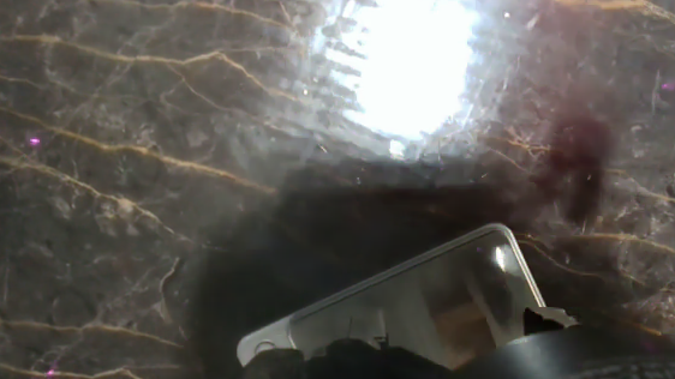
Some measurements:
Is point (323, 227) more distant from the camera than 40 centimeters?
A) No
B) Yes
A
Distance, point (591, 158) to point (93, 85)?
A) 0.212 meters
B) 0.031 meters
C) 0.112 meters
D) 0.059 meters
A
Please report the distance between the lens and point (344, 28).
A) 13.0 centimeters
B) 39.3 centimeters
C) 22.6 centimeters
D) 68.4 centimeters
C
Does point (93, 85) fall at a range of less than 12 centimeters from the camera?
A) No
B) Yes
A
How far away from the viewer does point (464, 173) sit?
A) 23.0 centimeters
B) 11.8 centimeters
A
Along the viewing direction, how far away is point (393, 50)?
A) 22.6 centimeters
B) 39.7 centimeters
A
